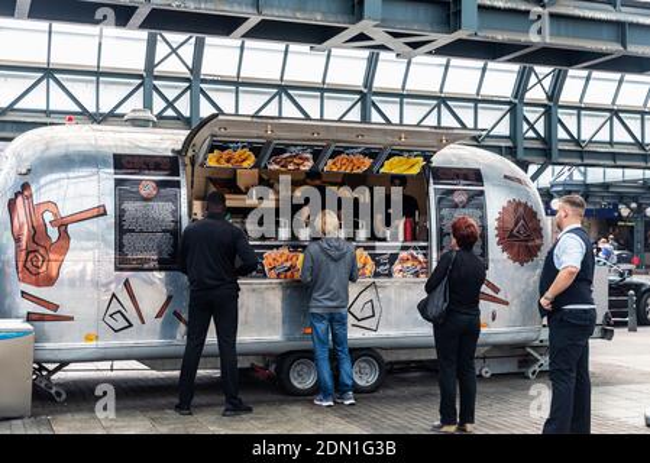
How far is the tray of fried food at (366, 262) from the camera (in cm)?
929.7
